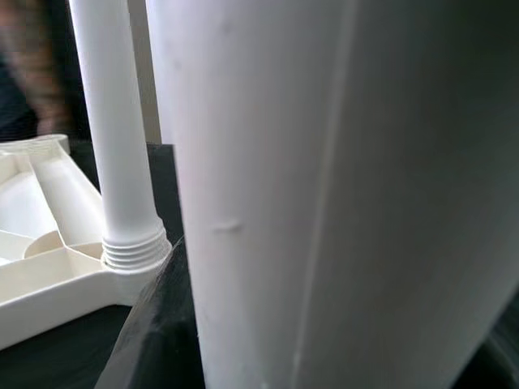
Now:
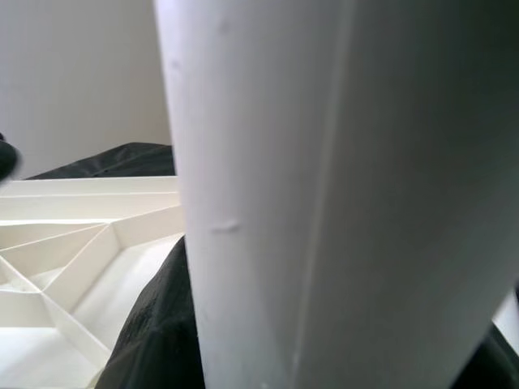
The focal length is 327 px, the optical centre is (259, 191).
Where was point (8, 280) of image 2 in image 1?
out of view
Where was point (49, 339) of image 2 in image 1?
out of view
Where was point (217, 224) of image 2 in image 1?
moved
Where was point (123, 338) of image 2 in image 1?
on the gripper
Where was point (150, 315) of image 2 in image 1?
on the gripper
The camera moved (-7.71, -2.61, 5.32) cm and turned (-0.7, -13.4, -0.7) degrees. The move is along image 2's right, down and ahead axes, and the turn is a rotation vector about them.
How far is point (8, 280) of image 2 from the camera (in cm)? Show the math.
In image 1: out of view, so can't triangulate
Depth by eye ~ 31.7 cm
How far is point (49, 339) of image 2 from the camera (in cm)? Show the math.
In image 1: out of view, so can't triangulate
Depth by eye ~ 26.2 cm
